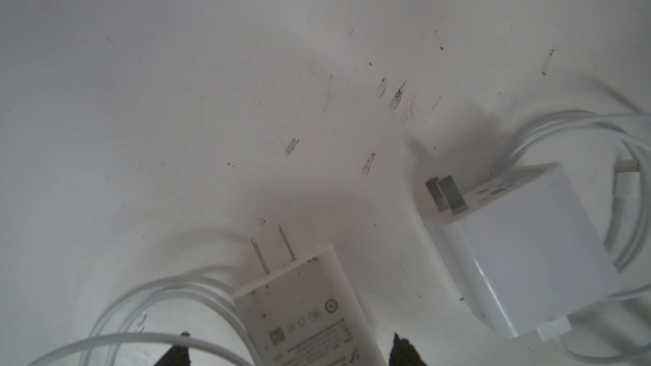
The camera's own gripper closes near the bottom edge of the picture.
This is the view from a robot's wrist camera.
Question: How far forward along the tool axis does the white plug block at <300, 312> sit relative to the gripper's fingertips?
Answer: 1 cm

